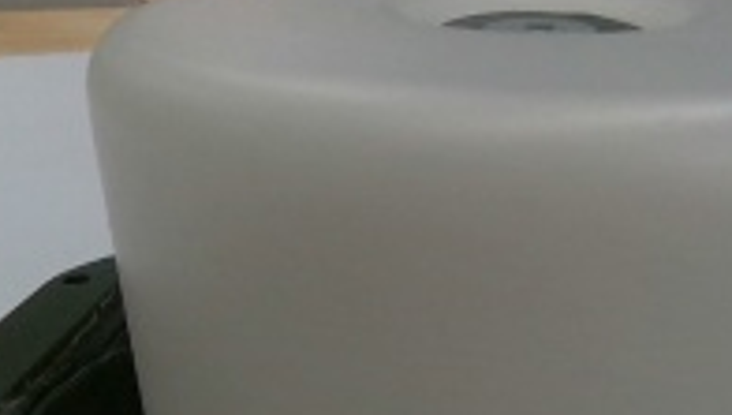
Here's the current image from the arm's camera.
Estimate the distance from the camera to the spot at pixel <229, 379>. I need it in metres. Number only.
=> 0.064
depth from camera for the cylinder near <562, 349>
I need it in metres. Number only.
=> 0.055
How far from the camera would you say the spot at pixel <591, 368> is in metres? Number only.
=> 0.055
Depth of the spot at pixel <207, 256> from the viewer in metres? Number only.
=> 0.061
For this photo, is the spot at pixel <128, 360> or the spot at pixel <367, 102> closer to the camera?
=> spot at pixel <367, 102>
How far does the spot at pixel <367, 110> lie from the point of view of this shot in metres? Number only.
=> 0.054
